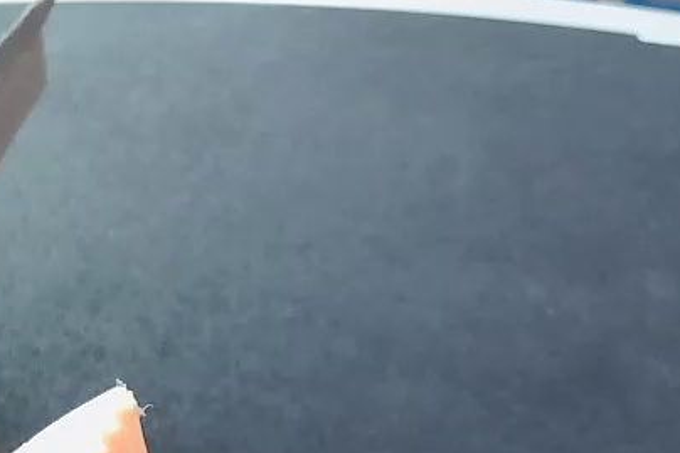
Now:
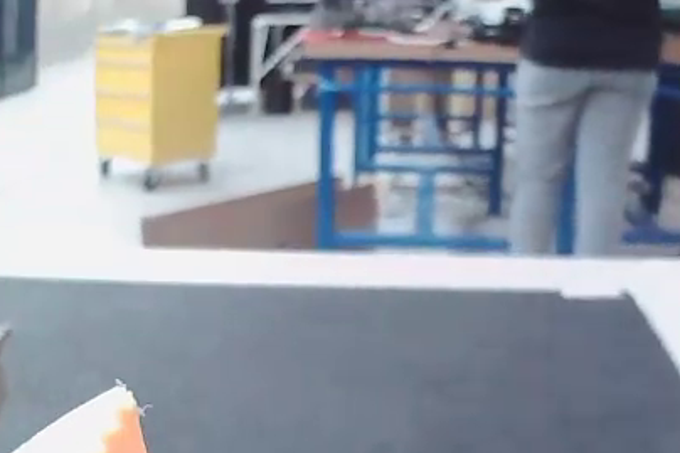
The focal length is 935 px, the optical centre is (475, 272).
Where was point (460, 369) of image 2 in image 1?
[530, 97]
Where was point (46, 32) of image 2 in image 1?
out of view
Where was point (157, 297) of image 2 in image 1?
[217, 17]
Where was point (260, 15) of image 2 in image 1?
out of view
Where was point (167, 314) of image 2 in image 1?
[227, 32]
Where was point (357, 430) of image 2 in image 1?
[420, 146]
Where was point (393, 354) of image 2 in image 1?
[461, 77]
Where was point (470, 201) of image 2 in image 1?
out of view
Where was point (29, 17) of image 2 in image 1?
out of view
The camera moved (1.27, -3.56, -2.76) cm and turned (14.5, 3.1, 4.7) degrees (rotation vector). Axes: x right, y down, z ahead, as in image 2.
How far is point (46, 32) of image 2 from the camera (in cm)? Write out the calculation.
In image 1: out of view, so can't triangulate
Estimated depth ≈ 688.6 cm
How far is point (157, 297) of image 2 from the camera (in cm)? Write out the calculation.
In image 1: (217, 17)
Lens distortion: too large to triangulate
Estimated depth ≈ 94.3 cm
